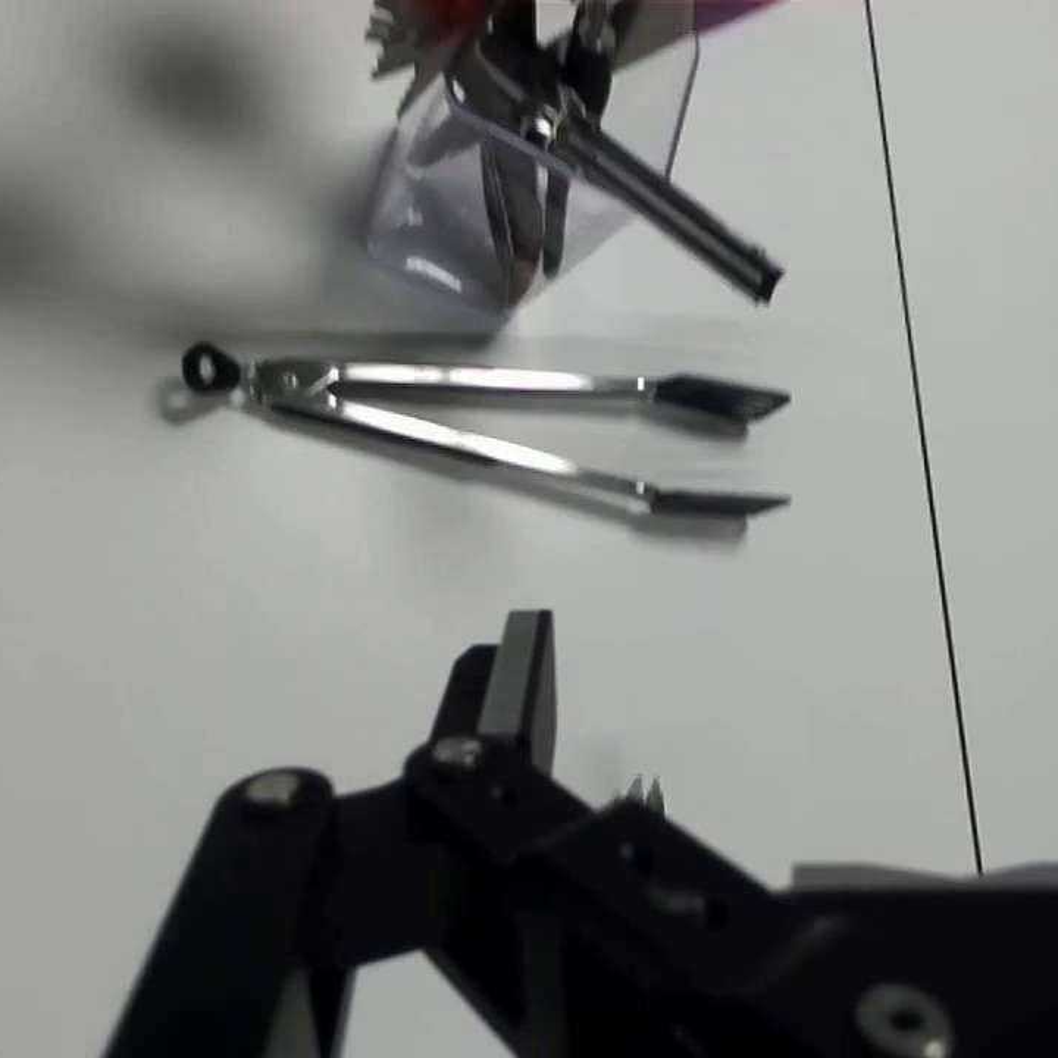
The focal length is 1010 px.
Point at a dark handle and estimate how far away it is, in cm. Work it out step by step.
Position in the image: (587, 149)
Edges: (555, 126), (775, 286)
Apparent size = √((775 − 555)² + (286 − 126)²) = 272 px
Physical size ≈ 10.8 cm
Distance from the camera = focal length × physical size / apparent size = 1010 × 10.8 / 272 = 40.1 cm
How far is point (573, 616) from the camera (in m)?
0.576
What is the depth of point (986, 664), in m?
0.726
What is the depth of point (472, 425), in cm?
56.4
